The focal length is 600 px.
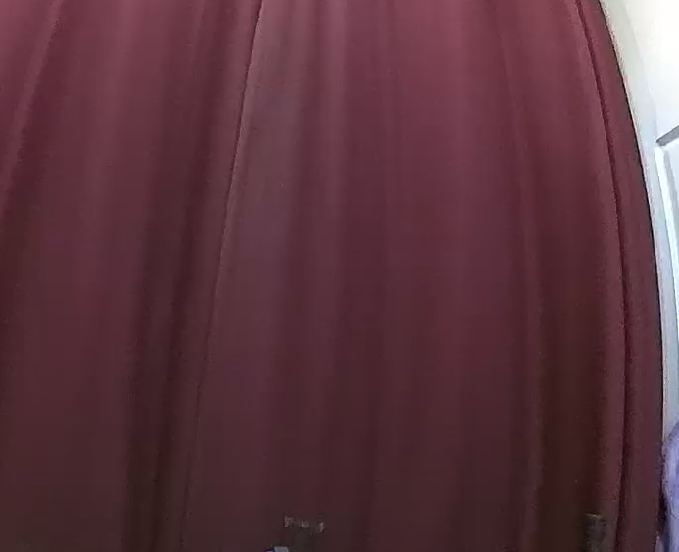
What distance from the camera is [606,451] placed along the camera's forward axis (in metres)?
0.87

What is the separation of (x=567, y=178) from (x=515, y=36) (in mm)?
374

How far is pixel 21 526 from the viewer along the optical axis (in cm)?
74.8

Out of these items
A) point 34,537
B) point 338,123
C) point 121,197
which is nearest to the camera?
point 34,537

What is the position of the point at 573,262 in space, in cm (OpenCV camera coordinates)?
(42.0, -4.2, 102.9)

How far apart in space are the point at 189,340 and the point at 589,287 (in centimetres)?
67.4

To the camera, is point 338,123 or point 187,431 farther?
point 338,123

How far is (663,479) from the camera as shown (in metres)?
0.87

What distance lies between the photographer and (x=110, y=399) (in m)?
0.84

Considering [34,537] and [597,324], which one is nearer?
[34,537]

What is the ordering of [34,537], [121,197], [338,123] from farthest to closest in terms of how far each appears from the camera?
1. [338,123]
2. [121,197]
3. [34,537]

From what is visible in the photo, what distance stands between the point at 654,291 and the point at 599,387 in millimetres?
210

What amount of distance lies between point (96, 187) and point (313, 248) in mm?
354

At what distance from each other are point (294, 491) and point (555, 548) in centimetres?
48.6

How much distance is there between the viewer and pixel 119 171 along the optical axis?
2.993 ft

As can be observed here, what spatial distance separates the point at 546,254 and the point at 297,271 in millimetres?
468

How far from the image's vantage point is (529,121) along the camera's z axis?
3.775 feet

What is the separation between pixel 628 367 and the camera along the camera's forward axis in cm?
91.0

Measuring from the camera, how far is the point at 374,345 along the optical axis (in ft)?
3.18

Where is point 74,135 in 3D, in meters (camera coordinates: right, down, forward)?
(-0.419, -0.250, 0.908)

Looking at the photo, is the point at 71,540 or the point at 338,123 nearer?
the point at 71,540

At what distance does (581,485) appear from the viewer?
2.979 ft

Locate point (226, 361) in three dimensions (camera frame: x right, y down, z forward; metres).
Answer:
(-0.167, 0.126, 0.874)
